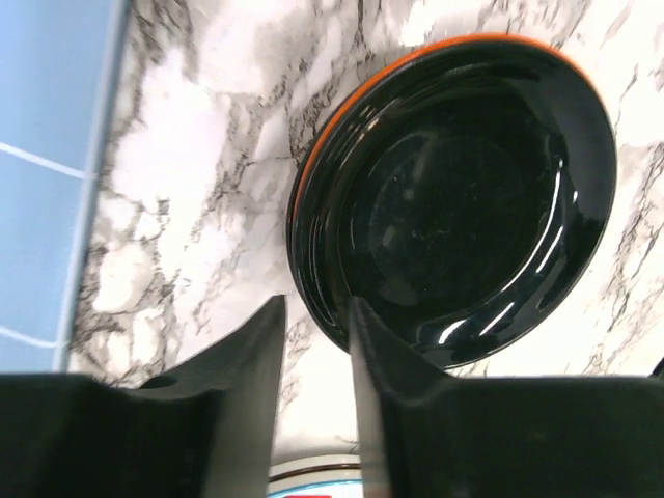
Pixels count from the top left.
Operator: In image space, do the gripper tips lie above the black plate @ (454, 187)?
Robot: No
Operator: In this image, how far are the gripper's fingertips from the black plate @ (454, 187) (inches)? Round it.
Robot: Roughly 3 in
